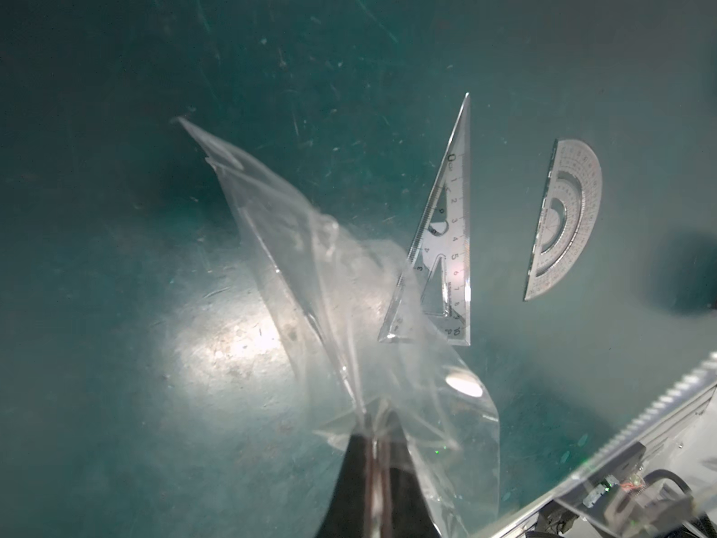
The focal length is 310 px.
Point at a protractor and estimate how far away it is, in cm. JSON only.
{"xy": [572, 197], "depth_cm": 18.8}
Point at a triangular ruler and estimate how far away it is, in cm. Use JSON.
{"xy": [438, 256], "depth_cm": 16.1}
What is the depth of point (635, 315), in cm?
28.8
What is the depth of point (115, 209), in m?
0.098
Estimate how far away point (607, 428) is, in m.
0.374
